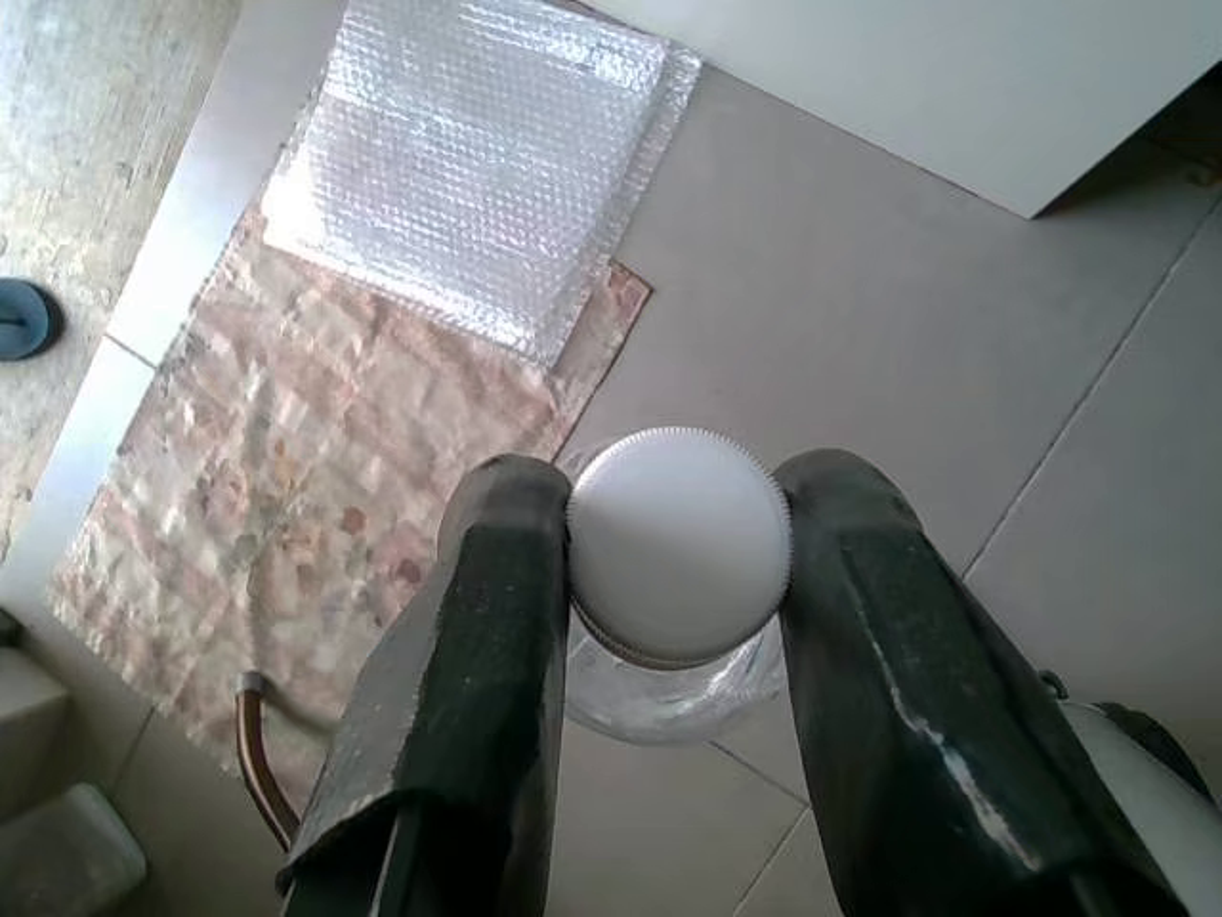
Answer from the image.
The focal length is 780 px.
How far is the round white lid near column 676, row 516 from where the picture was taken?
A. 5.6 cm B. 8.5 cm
B
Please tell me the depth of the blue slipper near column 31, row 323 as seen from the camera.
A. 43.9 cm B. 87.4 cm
B
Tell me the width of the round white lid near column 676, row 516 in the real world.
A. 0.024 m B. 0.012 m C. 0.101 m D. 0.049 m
A
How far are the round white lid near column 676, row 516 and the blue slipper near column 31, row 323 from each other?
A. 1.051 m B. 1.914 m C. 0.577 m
A
